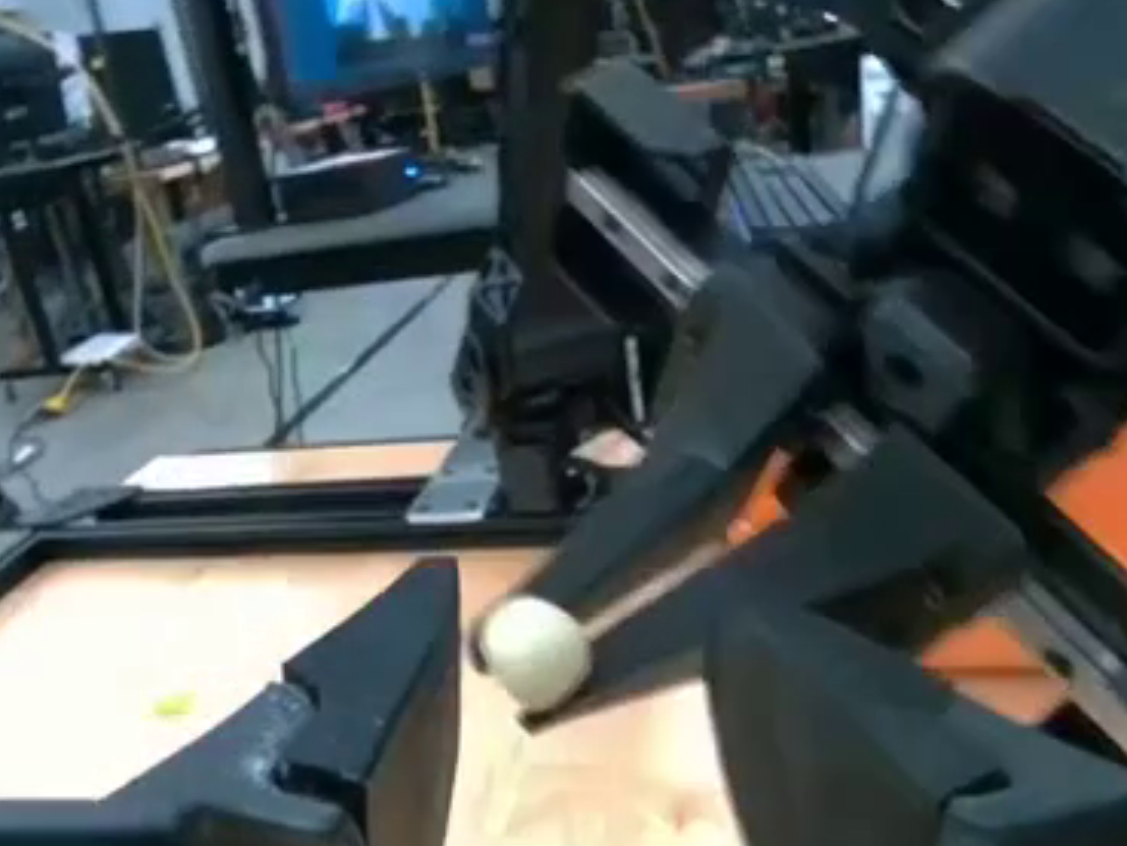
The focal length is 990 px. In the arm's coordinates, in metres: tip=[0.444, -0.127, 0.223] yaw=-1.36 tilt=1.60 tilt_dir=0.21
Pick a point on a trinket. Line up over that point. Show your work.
Trinket: at (529, 652)
Spot straight below the gripper: below the picture
Error right in the picture ~ -0.008 m
Error up in the picture ~ 0.039 m
Picture right, in the arm's axes = (cos(yaw), sin(yaw)) = (cos(-1.36), sin(-1.36)) = (0.209, -0.978)
Picture up, in the arm's axes = (-sin(yaw), cos(yaw)) = (0.978, 0.209)
Move = error right * picture right + error up * picture up = -0.008 * (0.209, -0.978) + 0.039 * (0.978, 0.209) = (0.036, 0.016) m
Goal = tip + move = (0.444, -0.127) + (0.036, 0.016) = (0.480, -0.111) m
Distance to move = sqrt(0.036**2 + 0.016**2) = 0.039 m
Lined up before moving (within 0.02 m)? 0.039 >= 0.02, so no
